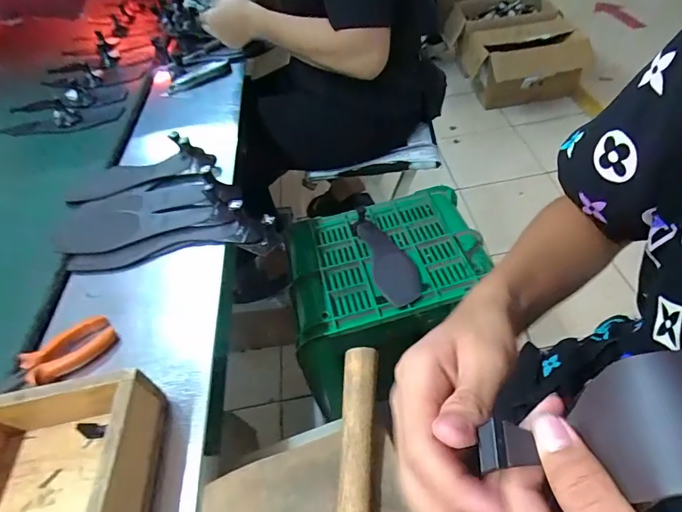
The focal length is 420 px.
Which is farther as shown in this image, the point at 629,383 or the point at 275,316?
the point at 275,316

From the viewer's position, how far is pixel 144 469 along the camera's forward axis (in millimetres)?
358

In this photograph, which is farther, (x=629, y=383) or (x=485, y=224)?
(x=485, y=224)

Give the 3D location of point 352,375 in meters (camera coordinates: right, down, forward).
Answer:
(0.011, 0.104, 0.366)

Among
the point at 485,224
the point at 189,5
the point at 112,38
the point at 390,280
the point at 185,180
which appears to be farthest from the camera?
the point at 485,224

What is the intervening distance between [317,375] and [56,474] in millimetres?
438

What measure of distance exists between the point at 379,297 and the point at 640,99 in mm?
525

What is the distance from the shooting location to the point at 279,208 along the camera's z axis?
141.4 centimetres

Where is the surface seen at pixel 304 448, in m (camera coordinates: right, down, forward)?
(-0.029, 0.159, 0.350)

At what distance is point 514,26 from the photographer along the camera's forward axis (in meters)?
2.15

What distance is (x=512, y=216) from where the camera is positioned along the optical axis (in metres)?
1.61

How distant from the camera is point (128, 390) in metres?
0.38

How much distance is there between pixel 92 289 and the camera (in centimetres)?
56.5

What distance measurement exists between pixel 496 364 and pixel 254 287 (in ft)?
3.31

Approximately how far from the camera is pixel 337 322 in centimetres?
71.6

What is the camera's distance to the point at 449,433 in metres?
0.17

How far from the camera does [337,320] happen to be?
717 mm

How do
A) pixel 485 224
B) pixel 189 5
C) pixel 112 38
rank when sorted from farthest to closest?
1. pixel 485 224
2. pixel 112 38
3. pixel 189 5

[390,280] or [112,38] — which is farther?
[112,38]

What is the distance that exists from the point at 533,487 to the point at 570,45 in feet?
7.63

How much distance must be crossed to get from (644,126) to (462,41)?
87.86 inches

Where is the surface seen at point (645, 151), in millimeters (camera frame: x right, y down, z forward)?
(213, -74, 273)

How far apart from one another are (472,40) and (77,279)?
2210 millimetres
